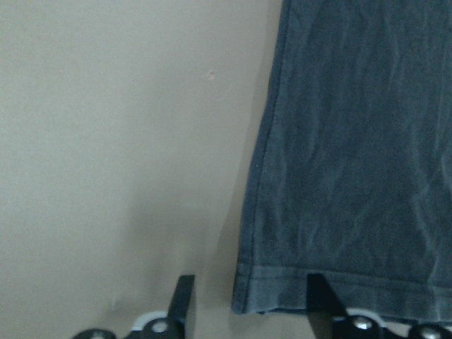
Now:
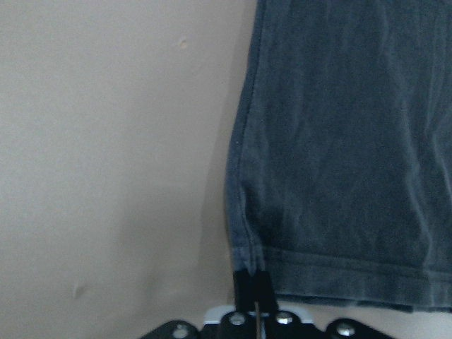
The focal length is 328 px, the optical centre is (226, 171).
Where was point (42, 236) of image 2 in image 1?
[80, 251]
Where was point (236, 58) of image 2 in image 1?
[258, 89]
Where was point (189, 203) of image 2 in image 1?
[212, 223]
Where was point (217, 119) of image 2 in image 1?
[240, 146]
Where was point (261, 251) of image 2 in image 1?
[275, 268]
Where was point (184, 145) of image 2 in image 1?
[209, 169]
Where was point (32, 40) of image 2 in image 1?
[78, 71]
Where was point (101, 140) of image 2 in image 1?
[135, 163]
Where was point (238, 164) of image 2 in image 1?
[257, 188]
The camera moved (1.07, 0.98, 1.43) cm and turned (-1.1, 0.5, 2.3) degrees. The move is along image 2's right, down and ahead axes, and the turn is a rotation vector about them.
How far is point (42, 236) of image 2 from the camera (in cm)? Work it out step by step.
Match in image 1: (80, 251)
Lens distortion: small
Corrected for the turn = (80, 251) rotated by (1.1, -0.5, -2.3) degrees = (80, 250)
Disparity in x = 80 − 42 = 38 px
Pixels from centre = 80 − 226 = -146 px
Depth = (focal length × move right − pixels from centre × move ahead) / disparity = (328 × 1.07 − (-146) × 1.43) / 38 = (350.96 − (-208.78)) / 38 = 559.74 / 38 = 14.7 cm
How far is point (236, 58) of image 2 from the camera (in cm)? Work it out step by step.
Match in image 1: (258, 89)
Lens distortion: small
Corrected for the turn = (258, 89) rotated by (1.1, -0.5, -2.3) degrees = (252, 81)
Disparity in y = 81 − 58 = 23 px
Pixels from centre = 81 − 171 = -90 px
Depth = (focal length × move down − pixels from centre × move ahead) / disparity = (328 × 0.98 − (-90) × 1.43) / 23 = (321.44 − (-128.7)) / 23 = 450.14 / 23 = 19.6 cm
